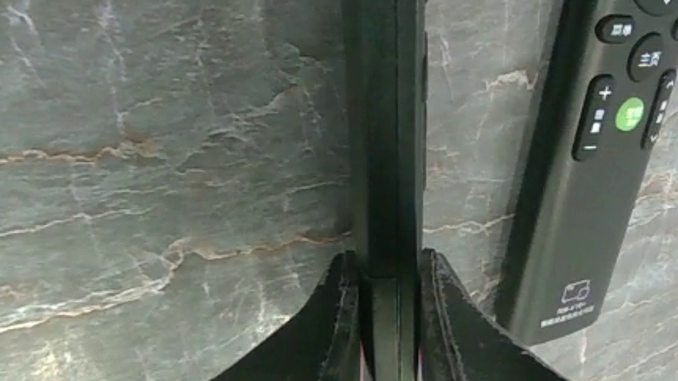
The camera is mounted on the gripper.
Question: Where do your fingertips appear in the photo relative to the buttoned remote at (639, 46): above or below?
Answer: below

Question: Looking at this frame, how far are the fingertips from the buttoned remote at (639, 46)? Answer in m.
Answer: 0.078

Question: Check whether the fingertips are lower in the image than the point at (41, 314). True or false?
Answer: false

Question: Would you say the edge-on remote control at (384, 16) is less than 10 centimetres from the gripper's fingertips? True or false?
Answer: true

